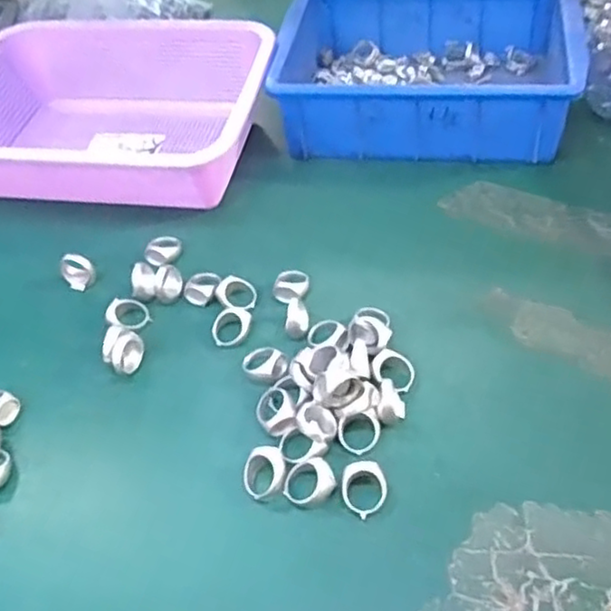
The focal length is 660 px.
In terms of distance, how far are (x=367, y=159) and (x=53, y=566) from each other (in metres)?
0.372

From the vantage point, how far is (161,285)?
46.7 cm

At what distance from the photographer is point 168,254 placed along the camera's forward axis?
49.5cm

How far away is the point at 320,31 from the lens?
24.54 inches

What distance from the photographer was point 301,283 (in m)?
0.458

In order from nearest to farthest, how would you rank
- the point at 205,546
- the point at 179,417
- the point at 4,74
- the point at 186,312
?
the point at 205,546 < the point at 179,417 < the point at 186,312 < the point at 4,74

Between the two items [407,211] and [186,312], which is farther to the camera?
[407,211]

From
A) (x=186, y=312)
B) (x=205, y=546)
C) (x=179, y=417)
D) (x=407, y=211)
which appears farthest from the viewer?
(x=407, y=211)

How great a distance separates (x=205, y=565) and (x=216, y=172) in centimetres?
28.0

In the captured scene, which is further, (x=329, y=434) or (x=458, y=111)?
(x=458, y=111)

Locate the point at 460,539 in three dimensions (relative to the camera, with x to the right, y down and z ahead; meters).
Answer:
(0.080, 0.121, 0.339)

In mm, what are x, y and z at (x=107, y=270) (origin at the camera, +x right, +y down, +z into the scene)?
(-149, -27, 505)

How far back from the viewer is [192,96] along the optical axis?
606mm

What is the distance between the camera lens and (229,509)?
0.365 m

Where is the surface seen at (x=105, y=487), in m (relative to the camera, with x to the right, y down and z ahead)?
(-0.113, 0.103, 0.380)

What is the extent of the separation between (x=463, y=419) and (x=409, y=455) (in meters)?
0.040

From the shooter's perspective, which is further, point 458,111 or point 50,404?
point 458,111

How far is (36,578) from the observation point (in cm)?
35.6

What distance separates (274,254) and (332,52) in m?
0.252

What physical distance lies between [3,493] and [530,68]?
53.9 centimetres

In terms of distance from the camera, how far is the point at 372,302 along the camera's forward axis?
0.454 meters

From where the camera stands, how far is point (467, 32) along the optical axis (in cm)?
60.0

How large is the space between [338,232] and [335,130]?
86mm
